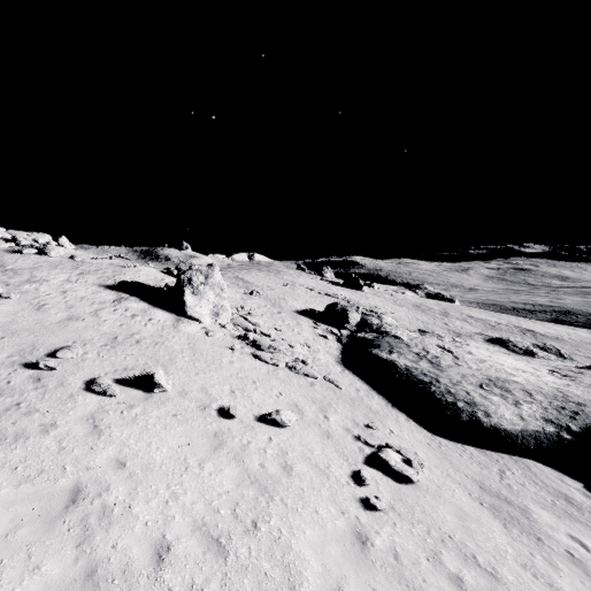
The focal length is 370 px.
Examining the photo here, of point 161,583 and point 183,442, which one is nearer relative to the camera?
point 161,583

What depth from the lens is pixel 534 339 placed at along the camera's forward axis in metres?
44.9

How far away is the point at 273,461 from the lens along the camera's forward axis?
33.0 feet

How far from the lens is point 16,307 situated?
47.1ft

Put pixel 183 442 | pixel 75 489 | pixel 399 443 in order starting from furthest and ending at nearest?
pixel 399 443
pixel 183 442
pixel 75 489

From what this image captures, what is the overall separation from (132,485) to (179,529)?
4.73 ft

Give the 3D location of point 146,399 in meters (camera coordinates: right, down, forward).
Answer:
(-4.55, 3.17, 10.92)

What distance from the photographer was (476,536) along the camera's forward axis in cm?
966

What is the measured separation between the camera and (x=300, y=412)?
536 inches

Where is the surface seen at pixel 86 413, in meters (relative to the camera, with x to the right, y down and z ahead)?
(-5.54, 3.13, 9.42)

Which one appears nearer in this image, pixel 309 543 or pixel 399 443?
pixel 309 543

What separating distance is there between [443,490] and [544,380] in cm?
1440

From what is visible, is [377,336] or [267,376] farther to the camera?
[377,336]

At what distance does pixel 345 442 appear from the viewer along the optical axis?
12566 millimetres

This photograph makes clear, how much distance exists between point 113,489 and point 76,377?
4.81 metres

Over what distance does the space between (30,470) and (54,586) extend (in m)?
2.68

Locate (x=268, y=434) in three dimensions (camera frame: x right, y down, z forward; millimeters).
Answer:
(-872, 4265, 11360)

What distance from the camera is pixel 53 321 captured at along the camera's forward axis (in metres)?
14.0

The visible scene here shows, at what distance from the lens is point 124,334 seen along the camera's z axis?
1489cm

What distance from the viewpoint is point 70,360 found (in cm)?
1167

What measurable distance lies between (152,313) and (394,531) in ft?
45.8

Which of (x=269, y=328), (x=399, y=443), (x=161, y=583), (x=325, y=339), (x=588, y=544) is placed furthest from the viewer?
(x=325, y=339)

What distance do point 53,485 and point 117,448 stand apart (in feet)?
5.36
